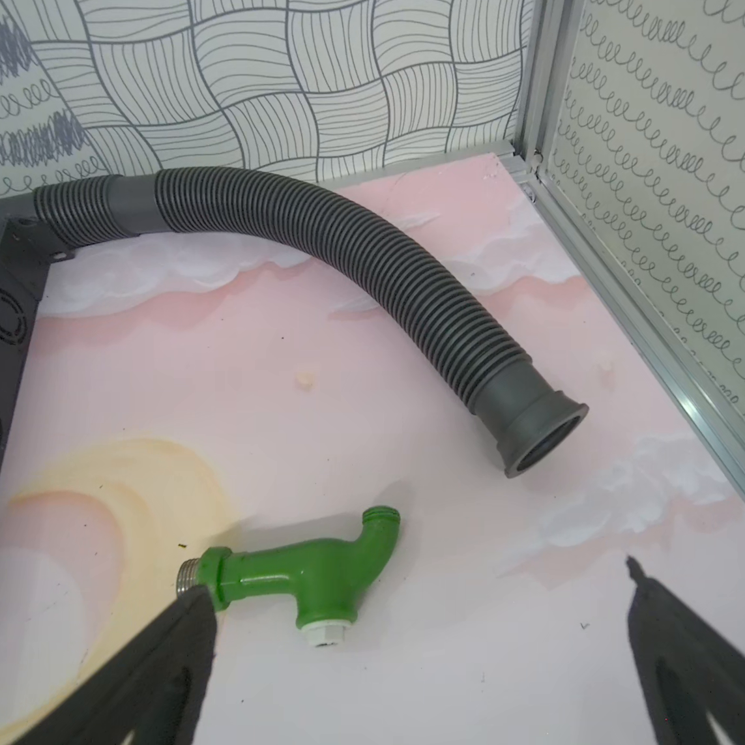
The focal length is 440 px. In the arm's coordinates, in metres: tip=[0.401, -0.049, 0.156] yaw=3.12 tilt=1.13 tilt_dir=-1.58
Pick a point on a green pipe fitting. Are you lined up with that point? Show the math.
Green pipe fitting: pixel (313, 570)
Where the gripper would land if it went straight down: (426, 672)
Gap right in the image ≈ -0.053 m
Gap up in the image ≈ 0.035 m
Image right, in the arm's axes = (cos(yaw), sin(yaw)) = (cos(3.12), sin(3.12)) = (-1.000, 0.022)
Image up, in the arm's axes = (-sin(yaw), cos(yaw)) = (-0.022, -1.000)
Move = gap right * image right + gap up * image up = -0.053 * (-1.000, 0.022) + 0.035 * (-0.022, -1.000) = (0.052, -0.036) m
Target = tip + move = (0.401, -0.049) + (0.052, -0.036) = (0.453, -0.085) m
Length of the move = sqrt(0.052^2 + (-0.036)^2) = 0.063 m
Lined up (within 0.02 m)? 0.063 >= 0.02, so no
